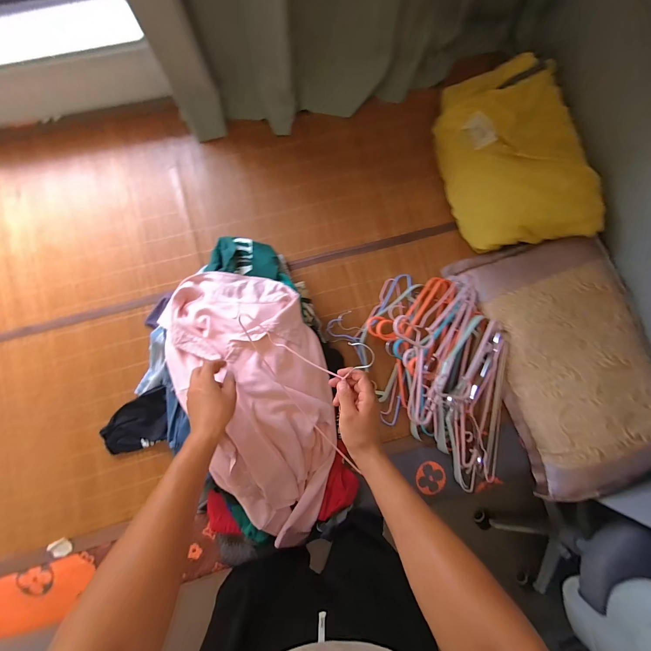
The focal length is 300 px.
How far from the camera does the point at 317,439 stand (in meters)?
0.714

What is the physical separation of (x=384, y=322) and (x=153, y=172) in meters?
0.841

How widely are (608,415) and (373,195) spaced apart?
0.870 m

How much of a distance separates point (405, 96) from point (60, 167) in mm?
1100

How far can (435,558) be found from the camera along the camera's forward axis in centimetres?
36.0

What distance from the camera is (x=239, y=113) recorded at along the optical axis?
2.963ft

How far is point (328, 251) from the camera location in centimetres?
89.6

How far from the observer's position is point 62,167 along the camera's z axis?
0.908 metres

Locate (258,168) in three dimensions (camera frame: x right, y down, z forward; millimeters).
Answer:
(-212, -494, 928)

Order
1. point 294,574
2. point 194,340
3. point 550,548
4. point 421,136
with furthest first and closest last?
point 550,548 > point 421,136 > point 294,574 > point 194,340

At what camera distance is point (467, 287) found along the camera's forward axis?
33.54 inches

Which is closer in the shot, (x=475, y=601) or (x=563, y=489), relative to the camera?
(x=475, y=601)

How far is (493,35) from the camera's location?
3.199 feet

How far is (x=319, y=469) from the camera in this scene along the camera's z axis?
0.747 m

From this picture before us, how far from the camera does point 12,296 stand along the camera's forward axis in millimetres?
821

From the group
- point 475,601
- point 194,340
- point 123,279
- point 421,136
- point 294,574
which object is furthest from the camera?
point 421,136

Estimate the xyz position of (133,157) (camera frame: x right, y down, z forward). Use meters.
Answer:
(-0.599, -0.523, 0.921)

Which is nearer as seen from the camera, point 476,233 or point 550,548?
point 476,233

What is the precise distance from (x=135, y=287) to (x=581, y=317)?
123.8cm

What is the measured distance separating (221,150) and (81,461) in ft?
3.194

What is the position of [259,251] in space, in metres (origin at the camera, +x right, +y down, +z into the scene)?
(-0.189, -0.211, 0.841)

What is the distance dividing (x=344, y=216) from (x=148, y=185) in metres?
0.610

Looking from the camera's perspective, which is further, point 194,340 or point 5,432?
point 5,432
